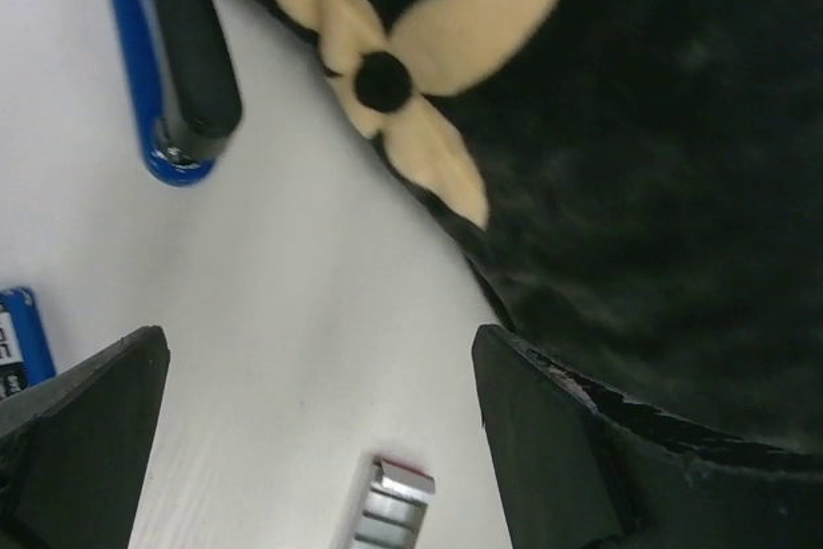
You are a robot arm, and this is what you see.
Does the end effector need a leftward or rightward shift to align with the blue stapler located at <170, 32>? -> Left.
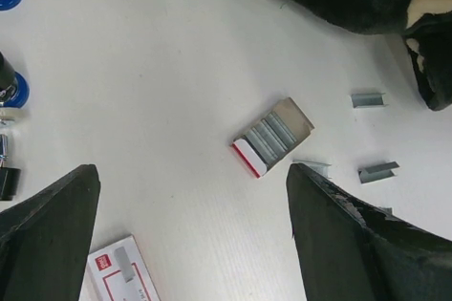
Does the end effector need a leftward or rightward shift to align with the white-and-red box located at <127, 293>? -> Left.
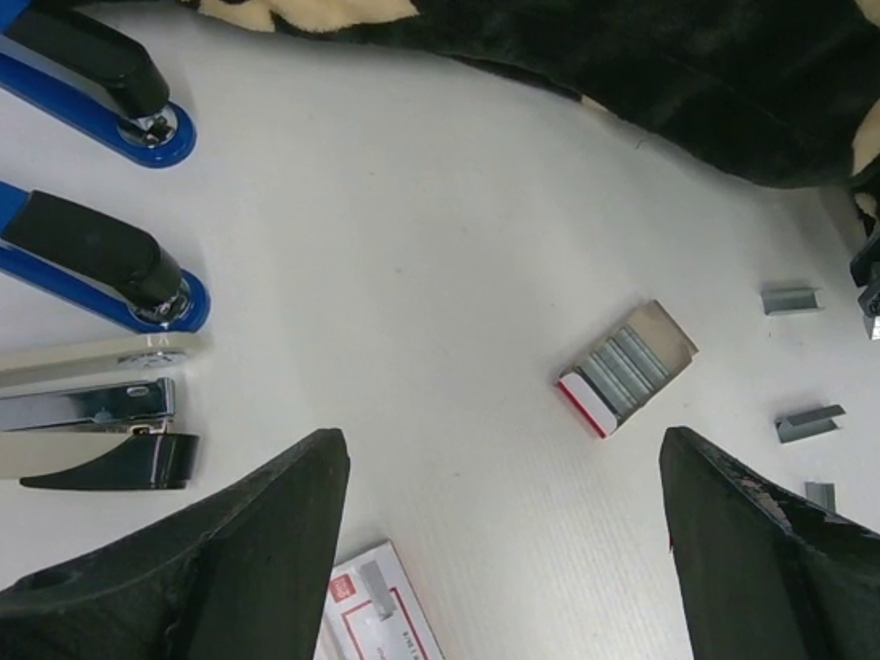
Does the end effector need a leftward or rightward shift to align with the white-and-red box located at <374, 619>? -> Left.
